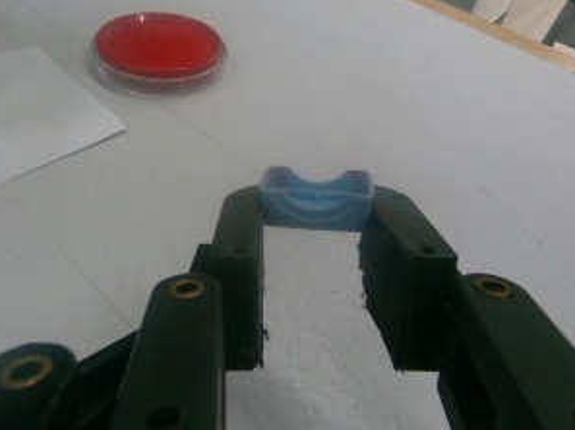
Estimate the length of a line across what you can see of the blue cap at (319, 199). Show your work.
True size ≈ 2.6 cm
Opposite edges: (259, 196), (371, 202)
Size in pixels = √((371 - 259)² + (202 - 196)²) = 112 px
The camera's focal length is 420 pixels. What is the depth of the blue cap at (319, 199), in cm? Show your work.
Depth = focal length × true size / size in pixels = 420 × 2.6 / 112 = 9.8 cm
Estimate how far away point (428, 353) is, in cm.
7.5
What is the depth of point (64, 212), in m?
0.18
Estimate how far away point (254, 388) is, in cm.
13.8
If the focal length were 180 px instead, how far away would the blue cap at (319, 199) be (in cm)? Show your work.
Depth = focal length × true size / size in pixels = 180 × 2.6 / 112 = 4.2 cm
